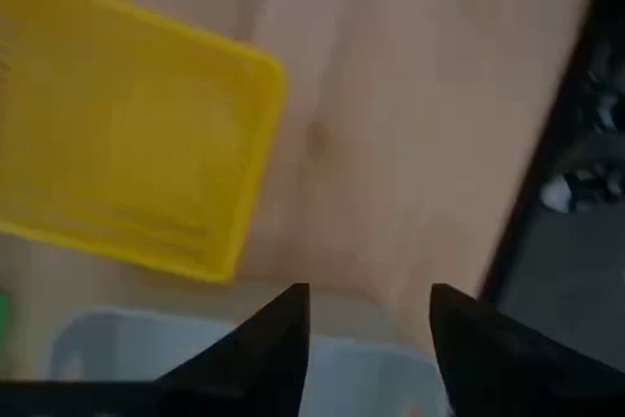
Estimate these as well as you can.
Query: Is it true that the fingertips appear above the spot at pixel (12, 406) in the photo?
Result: Yes.
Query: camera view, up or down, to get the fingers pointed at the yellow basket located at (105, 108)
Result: The answer is up.
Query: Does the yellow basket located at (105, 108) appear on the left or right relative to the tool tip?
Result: The yellow basket located at (105, 108)? left.
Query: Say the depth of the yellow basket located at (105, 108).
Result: It's about 23.2 cm away.
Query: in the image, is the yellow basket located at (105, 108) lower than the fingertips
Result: No.
